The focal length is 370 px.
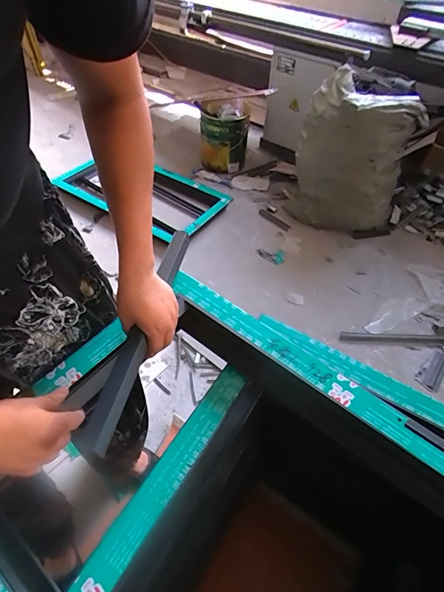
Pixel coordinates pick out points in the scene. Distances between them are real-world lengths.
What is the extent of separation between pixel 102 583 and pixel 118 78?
21.74 inches

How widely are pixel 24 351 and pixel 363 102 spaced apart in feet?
4.988

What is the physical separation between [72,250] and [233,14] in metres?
2.449

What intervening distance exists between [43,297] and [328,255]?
153.5 cm

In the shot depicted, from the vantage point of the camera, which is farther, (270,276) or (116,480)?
(270,276)

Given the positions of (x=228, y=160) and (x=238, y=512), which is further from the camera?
(x=228, y=160)

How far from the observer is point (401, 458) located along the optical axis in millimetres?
500

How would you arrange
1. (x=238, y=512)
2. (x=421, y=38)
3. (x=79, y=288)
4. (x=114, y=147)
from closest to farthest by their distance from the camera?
(x=114, y=147), (x=79, y=288), (x=238, y=512), (x=421, y=38)

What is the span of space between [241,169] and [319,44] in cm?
75.1

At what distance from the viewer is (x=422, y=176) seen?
1916 millimetres

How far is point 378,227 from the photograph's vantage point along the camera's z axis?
6.229 ft

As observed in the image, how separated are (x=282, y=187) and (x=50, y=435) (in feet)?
6.362

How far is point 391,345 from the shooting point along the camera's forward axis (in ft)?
4.711

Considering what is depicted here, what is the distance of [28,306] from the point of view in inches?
16.41

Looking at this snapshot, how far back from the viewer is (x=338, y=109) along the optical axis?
1.499 m

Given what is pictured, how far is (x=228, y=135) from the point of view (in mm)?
2058

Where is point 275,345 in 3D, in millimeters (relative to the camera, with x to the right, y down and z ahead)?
(83, 76, 563)

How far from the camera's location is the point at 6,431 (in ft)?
1.300

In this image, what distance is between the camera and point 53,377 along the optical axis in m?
0.515

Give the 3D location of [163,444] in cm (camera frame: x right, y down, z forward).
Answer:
(-18.7, 47.7, 117.0)

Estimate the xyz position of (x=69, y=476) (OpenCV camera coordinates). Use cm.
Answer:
(-47.8, 56.5, 114.3)

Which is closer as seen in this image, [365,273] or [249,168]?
[365,273]

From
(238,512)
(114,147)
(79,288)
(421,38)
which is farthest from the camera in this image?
(421,38)
